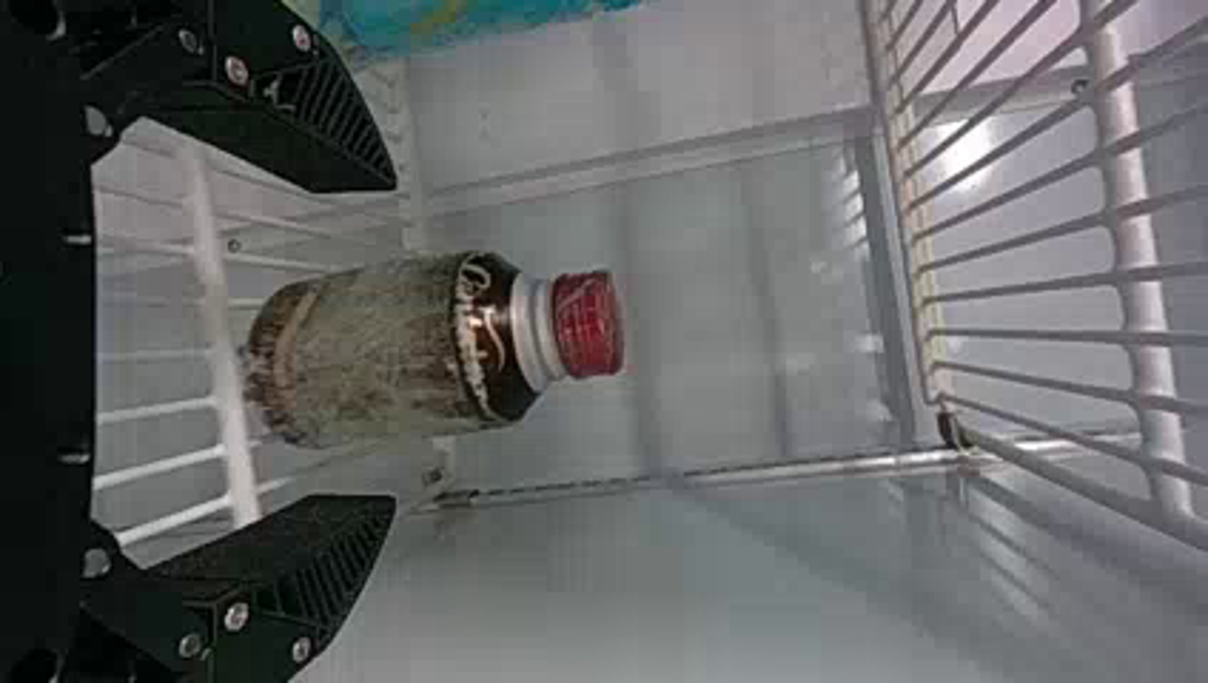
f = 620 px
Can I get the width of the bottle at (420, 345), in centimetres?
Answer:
About 6.4 cm
